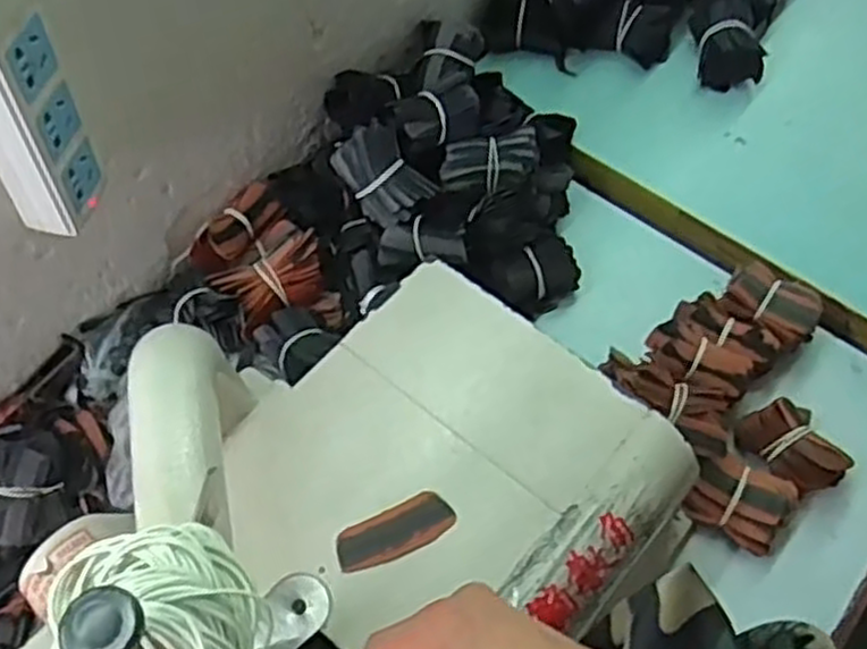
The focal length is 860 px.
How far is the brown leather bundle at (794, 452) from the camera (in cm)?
63.9
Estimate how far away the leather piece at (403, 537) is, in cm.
48.6
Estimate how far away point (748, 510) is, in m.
0.60
